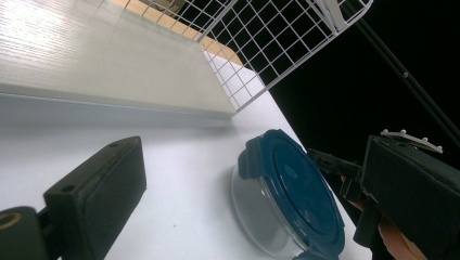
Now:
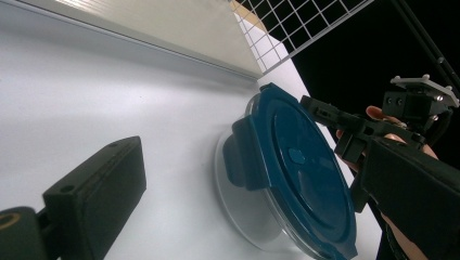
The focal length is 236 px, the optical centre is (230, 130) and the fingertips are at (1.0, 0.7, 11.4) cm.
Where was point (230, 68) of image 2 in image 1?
[201, 112]
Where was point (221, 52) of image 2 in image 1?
[191, 98]
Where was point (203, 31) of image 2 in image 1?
[171, 80]
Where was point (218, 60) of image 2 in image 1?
[188, 107]
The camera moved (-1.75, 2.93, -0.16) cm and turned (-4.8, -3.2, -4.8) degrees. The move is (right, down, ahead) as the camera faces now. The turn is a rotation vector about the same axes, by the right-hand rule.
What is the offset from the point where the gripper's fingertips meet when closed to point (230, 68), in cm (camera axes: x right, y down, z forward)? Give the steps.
In image 1: (201, 112)
Lens distortion: small
With the camera's turn undone = (201, 112) rotated by (4.8, 3.2, 4.8) degrees = (217, 90)
Disparity in y = 90 - 68 = 22 px
Pixels from centre = 90 - 130 = -40 px
Depth = (focal length * move down - pixels from centre * move ahead) / disparity = (236 * 2.93 - (-40) * (-0.16)) / 22 = (691.48 - 6.4) / 22 = 685.08 / 22 = 31.1 cm
Right of the camera = (x - centre x) * depth / focal length = (230 - 230) * 31.1 / 236 = 0.0 cm
Down from the camera = (y - centre y) * depth / focal length = (68 - 130) * 31.1 / 236 = -8.2 cm
From the fingertips = (right, down, depth) - fingertips = (0.0, -8.2, 31.1) - (1.0, 0.7, 11.4) = (-1.0, -8.9, 19.7) cm
Is that point where the fingertips would close? no
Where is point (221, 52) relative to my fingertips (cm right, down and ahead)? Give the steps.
In image 1: (191, 98)
Lens distortion: small
With the camera's turn undone = (191, 98) rotated by (4.8, 3.2, 4.8) degrees = (208, 75)
Disparity in y = 75 - 52 = 23 px
Pixels from centre = 75 - 130 = -55 px
Depth = (focal length * move down - pixels from centre * move ahead) / disparity = (236 * 2.93 - (-55) * (-0.16)) / 23 = (691.48 - 8.8) / 23 = 682.68 / 23 = 29.7 cm
Right of the camera = (x - centre x) * depth / focal length = (221 - 230) * 29.7 / 236 = -1.1 cm
Down from the camera = (y - centre y) * depth / focal length = (52 - 130) * 29.7 / 236 = -9.8 cm
From the fingertips = (right, down, depth) - fingertips = (-1.1, -9.8, 29.7) - (1.0, 0.7, 11.4) = (-2.1, -10.5, 18.3) cm
Is that point where the fingertips would close? no
